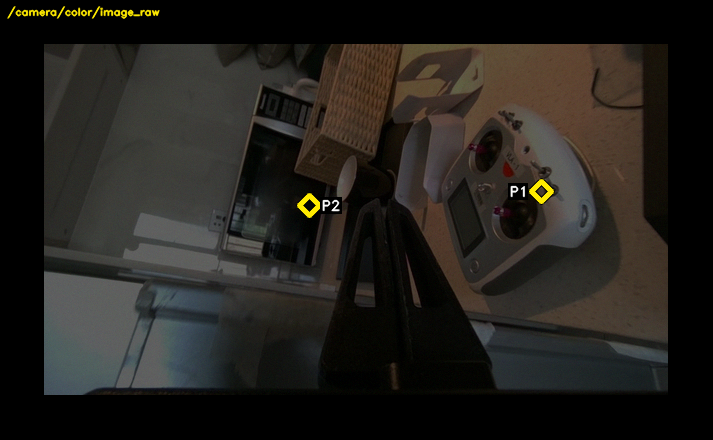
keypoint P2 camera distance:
100.6 centimetres
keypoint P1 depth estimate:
26.4 centimetres
